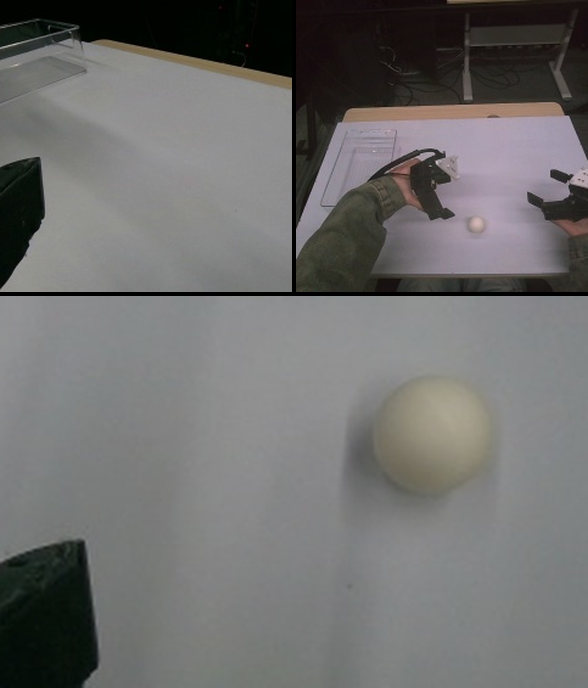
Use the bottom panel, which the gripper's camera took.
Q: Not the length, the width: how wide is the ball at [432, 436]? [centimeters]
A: That'd be about 4.0 centimeters.
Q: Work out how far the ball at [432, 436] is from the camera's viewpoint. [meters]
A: The depth is 0.177 meters.
